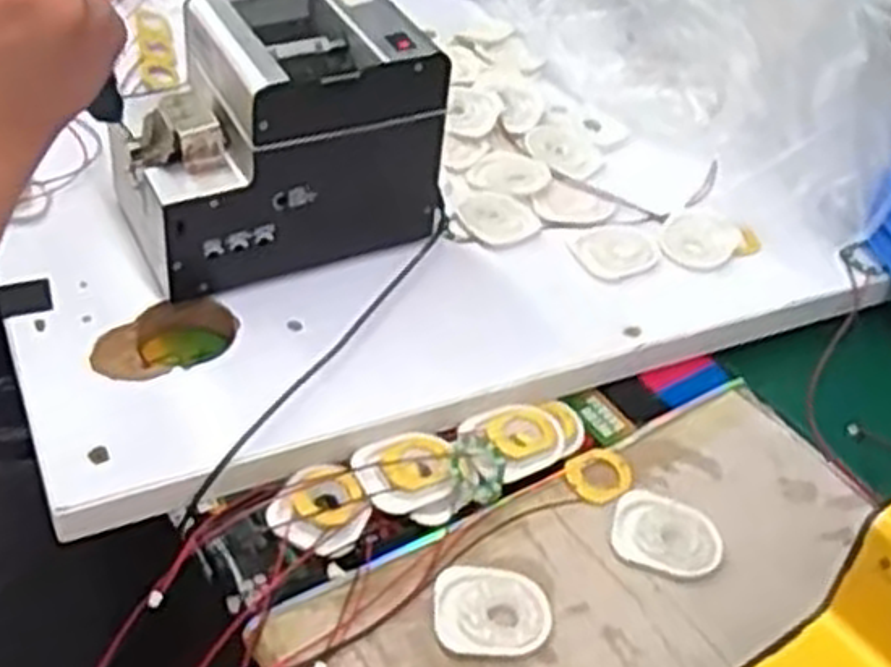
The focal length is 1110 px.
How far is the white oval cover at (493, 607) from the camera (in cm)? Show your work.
Endpoints: (433, 612), (552, 612)
Real span ≈ 6.0 cm
Span in the image = 552 - 433 = 119 px
Distance from the camera = focal length · real span / span in the image = 1110 · 6.0 / 119 = 56.0 cm
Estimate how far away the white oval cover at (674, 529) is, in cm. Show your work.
Endpoints: (611, 517), (724, 556)
Real span ≈ 6.5 cm
Span in the image = √((724 - 611)² + (556 - 517)²) = 120 px
Distance from the camera = focal length · real span / span in the image = 1110 · 6.5 / 120 = 60.1 cm
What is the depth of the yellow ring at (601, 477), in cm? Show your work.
Endpoints: (562, 476), (632, 476)
Real span ≈ 4.0 cm
Span in the image = 632 - 562 = 70 px
Distance from the camera = focal length · real span / span in the image = 1110 · 4.0 / 70 = 63.4 cm
